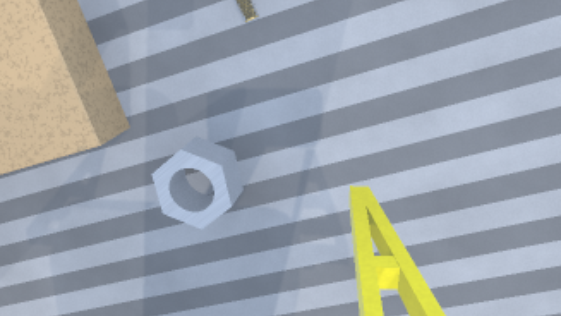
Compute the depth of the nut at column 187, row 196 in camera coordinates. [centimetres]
27.5 cm
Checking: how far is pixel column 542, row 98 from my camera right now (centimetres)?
22.4 cm
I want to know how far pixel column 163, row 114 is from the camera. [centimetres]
27.1 cm
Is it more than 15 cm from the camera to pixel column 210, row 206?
yes
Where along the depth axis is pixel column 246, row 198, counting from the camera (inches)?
11.0 in
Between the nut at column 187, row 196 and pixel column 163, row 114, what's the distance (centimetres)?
4.6 cm
